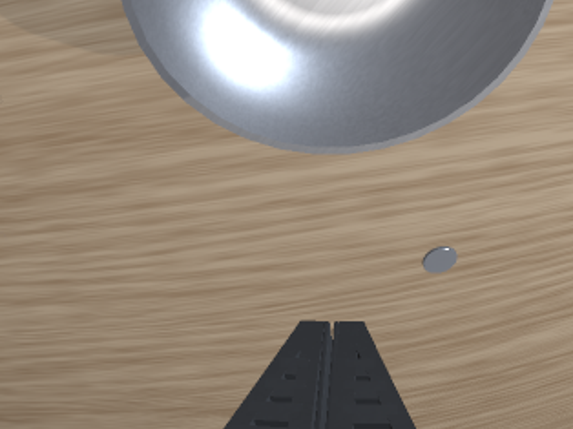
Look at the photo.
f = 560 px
Prompt: How far does the camera sit from the point at 533,325 (cm)?
Response: Approx. 34.0 cm.

Prompt: How far do you reckon the point at 395,207 is from the coin at 440,260 (cm)?
Response: Approx. 4.7 cm.

Prompt: Could you estimate how much farther the coin at 440,260 is from the camera than the point at 402,26 (cm)?
Response: Approx. 8.9 cm.

Prompt: what depth is the point at 177,221 at
Measure in cm.
Response: Approx. 25.9 cm.

